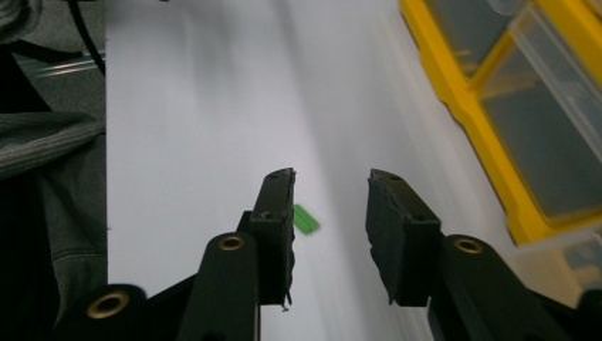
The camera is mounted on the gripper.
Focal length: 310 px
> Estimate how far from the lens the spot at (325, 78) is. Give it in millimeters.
290
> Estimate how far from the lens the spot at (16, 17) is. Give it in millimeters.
307
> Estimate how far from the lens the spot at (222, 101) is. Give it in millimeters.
282
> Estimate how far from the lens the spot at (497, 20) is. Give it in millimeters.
208
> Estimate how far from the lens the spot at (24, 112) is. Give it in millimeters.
381
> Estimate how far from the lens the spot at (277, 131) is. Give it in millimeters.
267
